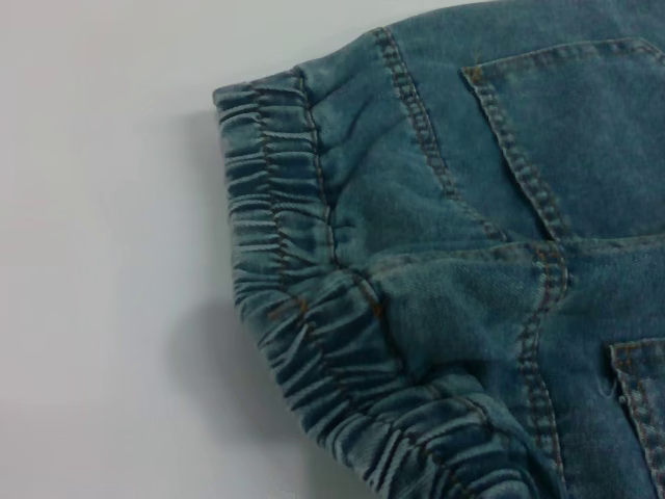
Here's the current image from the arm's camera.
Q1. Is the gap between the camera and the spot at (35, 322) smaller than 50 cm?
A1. Yes

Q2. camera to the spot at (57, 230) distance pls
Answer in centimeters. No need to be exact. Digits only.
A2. 28

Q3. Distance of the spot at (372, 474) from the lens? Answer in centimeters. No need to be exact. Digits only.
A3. 24

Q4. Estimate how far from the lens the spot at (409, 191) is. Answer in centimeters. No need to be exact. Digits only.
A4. 30

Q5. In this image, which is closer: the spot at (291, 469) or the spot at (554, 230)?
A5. spot at (291, 469)

